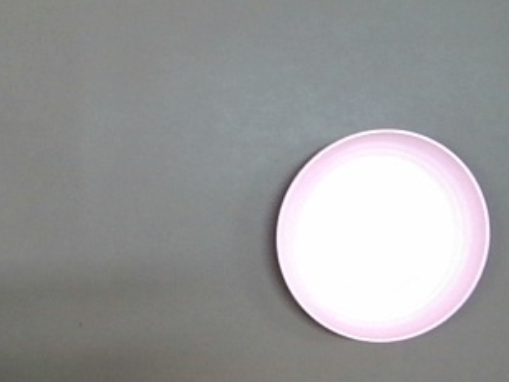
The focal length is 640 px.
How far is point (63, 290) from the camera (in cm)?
61.6
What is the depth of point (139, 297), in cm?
61.6
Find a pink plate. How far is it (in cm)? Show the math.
Pixel: (384, 216)
Edges: (277, 235), (488, 235)
Apparent size = 488 − 277 = 211 px
True size ≈ 19.4 cm
Depth = focal length × true size ÷ apparent size = 640 × 19.4 ÷ 211 = 58.8 cm
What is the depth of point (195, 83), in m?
0.593
